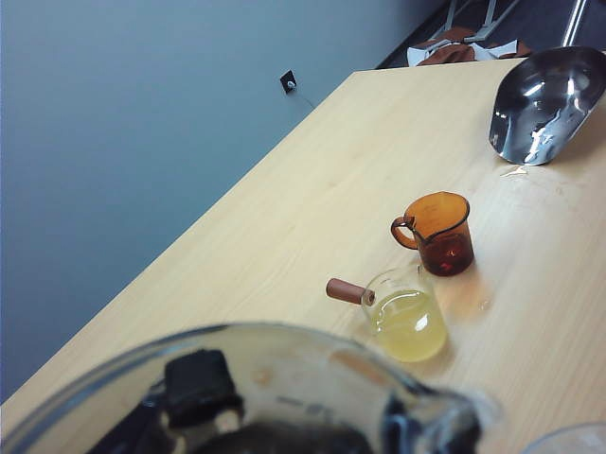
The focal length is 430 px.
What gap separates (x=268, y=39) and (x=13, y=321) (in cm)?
153.4

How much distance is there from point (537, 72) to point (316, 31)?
1870 millimetres

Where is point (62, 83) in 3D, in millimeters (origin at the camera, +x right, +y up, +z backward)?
(-810, 473, -1411)

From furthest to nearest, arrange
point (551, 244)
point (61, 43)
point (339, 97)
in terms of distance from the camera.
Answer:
point (61, 43)
point (339, 97)
point (551, 244)

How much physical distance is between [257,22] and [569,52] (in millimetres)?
1663

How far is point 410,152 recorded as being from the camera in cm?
59.6

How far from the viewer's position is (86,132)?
149.7 cm

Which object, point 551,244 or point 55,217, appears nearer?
point 551,244

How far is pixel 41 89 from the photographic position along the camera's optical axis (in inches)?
53.89

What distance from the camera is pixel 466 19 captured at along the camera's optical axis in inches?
110.81

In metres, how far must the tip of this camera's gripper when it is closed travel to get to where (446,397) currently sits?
0.277

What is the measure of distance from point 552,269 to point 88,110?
1539 mm

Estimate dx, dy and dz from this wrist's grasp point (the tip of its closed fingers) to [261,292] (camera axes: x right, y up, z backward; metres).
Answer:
(-0.048, -0.037, -0.401)

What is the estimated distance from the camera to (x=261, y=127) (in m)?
2.065

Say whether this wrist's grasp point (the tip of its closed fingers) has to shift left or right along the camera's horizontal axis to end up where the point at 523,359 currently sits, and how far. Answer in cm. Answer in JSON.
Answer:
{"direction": "right", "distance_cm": 17.1}

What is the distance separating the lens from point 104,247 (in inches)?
63.88

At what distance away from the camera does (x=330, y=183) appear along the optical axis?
0.614 metres

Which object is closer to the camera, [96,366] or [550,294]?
[550,294]

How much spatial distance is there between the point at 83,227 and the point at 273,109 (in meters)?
1.015

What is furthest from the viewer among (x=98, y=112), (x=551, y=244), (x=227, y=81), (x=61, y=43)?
(x=227, y=81)

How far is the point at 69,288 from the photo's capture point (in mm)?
1558

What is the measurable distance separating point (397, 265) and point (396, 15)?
2636 mm

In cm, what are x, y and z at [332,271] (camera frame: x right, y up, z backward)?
(2.4, -4.9, -47.8)

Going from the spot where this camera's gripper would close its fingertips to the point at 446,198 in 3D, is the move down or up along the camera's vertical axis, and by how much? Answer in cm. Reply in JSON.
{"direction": "up", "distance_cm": 6.7}

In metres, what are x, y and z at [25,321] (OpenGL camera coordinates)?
(-0.979, -0.319, -1.477)

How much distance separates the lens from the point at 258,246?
1.855 feet

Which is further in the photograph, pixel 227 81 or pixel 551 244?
pixel 227 81
